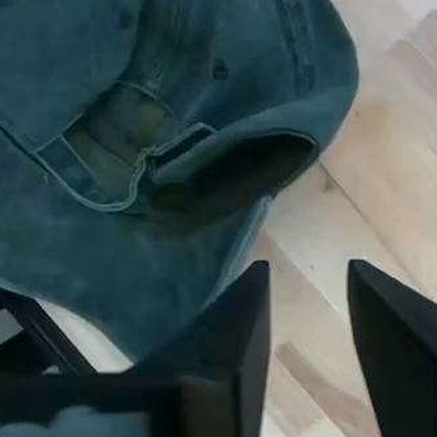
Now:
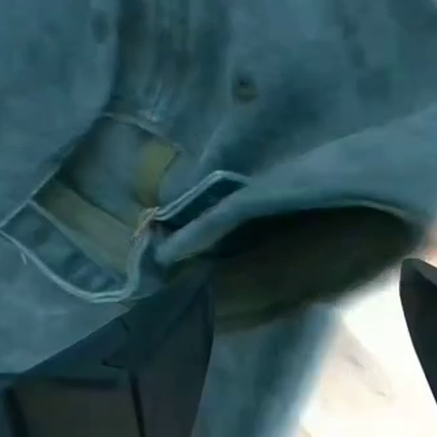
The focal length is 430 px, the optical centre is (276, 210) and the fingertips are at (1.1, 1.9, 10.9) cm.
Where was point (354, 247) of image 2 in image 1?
[279, 163]
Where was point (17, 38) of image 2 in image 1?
[73, 20]
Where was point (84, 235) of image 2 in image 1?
[92, 166]
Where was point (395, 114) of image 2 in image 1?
[313, 94]
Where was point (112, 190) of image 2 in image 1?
[114, 137]
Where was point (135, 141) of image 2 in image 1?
[137, 102]
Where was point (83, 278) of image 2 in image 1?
[93, 195]
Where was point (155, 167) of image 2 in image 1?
[150, 120]
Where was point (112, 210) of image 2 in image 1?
[113, 150]
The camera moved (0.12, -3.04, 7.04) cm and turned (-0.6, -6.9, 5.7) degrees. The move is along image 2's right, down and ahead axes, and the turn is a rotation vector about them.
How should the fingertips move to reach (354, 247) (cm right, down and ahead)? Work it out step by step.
Same point in image 1: (279, 163)
Lens distortion: small
Corrected for the turn = (279, 163) rotated by (0.6, 6.9, -5.7) degrees = (326, 155)
Shift in y = 155 - 247 = -92 px
Pixels from centre = 155 - 210 = -55 px
Depth = (focal length * move down - pixels from centre * move ahead) / shift = (430 * (-3.04) - (-55) * 7.04) / (-92) = (-1307.2 - (-387.2)) / (-92) = -920 / (-92) = 10.0 cm
Right of the camera = (x - centre x) * depth / focal length = (354 - 276) * 10.0 / 430 = 1.8 cm
Down from the camera = (y - centre y) * depth / focal length = (247 - 210) * 10.0 / 430 = 0.9 cm
From the fingertips = (right, down, depth) - fingertips = (1.8, 0.9, 10.0) - (1.1, 1.9, 10.9) = (0.7, -1.0, -0.9) cm
If I closed now, would that point be between the fingertips? maybe
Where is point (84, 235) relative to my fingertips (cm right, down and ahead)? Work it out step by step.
Same point in image 1: (92, 166)
Lens distortion: small
Corrected for the turn = (92, 166) rotated by (0.6, 6.9, -5.7) degrees = (147, 179)
Shift in x = 147 - 84 = 63 px
Pixels from centre = 147 - 276 = -129 px
Depth = (focal length * move right - pixels from centre * move ahead) / shift = (430 * 0.12 - (-129) * 7.04) / 63 = (51.6 - (-908.16)) / 63 = 959.76 / 63 = 15.2 cm
Right of the camera = (x - centre x) * depth / focal length = (84 - 276) * 15.2 / 430 = -6.8 cm
Down from the camera = (y - centre y) * depth / focal length = (235 - 210) * 15.2 / 430 = 0.9 cm
From the fingertips = (right, down, depth) - fingertips = (-6.8, 0.9, 15.2) - (1.1, 1.9, 10.9) = (-7.9, -1.0, 4.3) cm
If I closed now, would that point be between the fingertips? no
